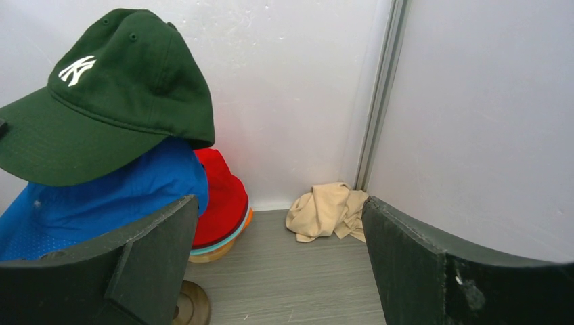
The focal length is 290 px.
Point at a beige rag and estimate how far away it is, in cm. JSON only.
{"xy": [325, 212], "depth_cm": 74.9}
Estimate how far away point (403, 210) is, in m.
0.657
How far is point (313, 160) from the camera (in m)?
0.805
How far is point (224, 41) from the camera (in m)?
0.601
